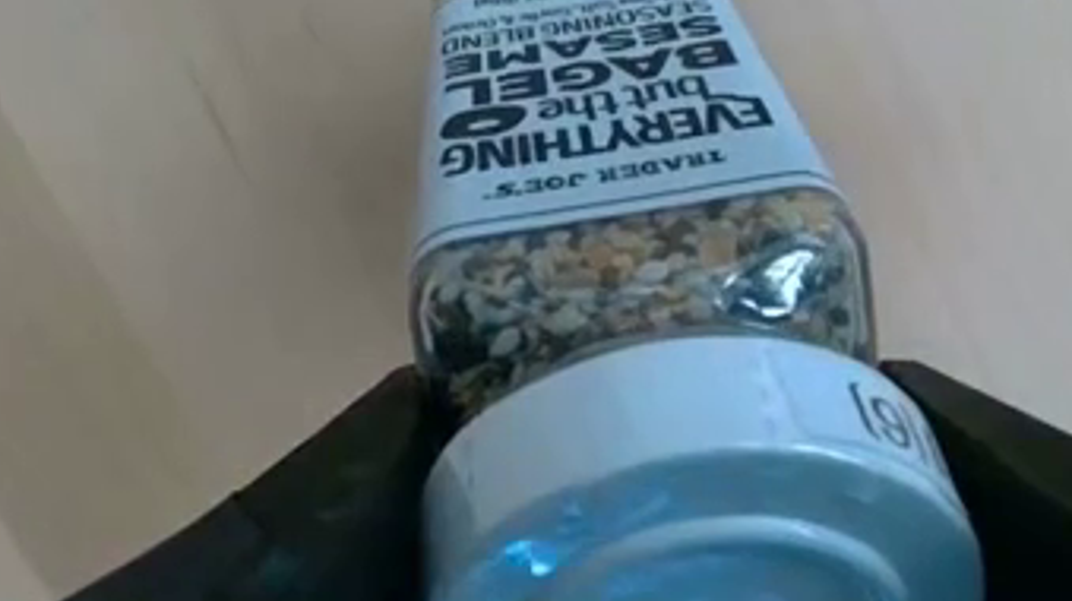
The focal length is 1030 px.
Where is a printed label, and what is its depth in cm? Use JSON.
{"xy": [608, 105], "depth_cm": 11.3}
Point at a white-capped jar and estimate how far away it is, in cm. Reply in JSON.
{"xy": [700, 548], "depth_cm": 7.5}
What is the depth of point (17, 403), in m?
0.20
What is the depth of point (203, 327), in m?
0.20
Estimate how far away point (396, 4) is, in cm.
18.3
